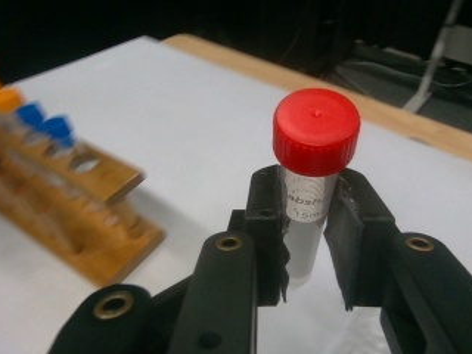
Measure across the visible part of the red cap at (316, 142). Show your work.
Real size ~ 2.0 cm
Opposite edges: (316, 89), (316, 176)
Size in the image = 176 - 89 = 87 px
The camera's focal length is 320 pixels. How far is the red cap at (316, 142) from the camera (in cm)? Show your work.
Distance = focal length * real size / size in the image = 320 * 2.0 / 87 = 7.4 cm
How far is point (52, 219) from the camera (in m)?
0.24
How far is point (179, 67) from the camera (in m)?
0.55
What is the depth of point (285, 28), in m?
1.52
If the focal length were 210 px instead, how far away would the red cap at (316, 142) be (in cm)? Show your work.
Distance = focal length * real size / size in the image = 210 * 2.0 / 87 = 4.8 cm
